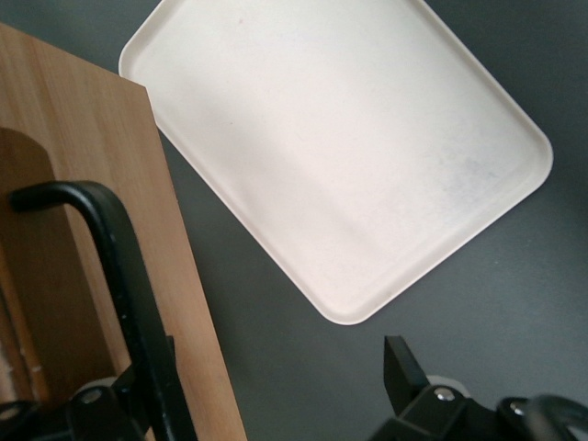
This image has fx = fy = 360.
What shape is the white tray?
Rectangle with rounded corners
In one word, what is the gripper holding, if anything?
Nothing
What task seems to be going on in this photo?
It isn't clear, but the gripper is near a white tray and a wooden object.
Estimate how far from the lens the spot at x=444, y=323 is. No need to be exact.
0.37 meters.
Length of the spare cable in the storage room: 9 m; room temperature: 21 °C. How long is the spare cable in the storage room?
9 m
